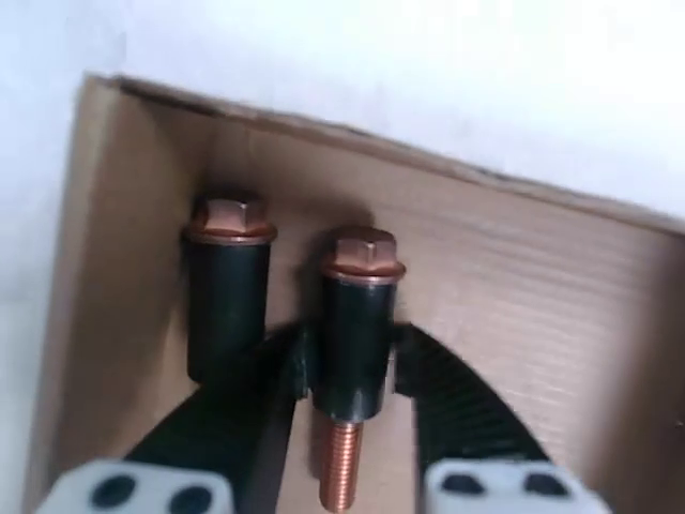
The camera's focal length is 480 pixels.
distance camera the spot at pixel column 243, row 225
Around 104 mm

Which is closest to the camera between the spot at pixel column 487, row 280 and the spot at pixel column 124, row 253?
The spot at pixel column 124, row 253

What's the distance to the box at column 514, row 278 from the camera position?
Around 123 mm

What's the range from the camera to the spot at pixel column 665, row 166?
Around 118 mm

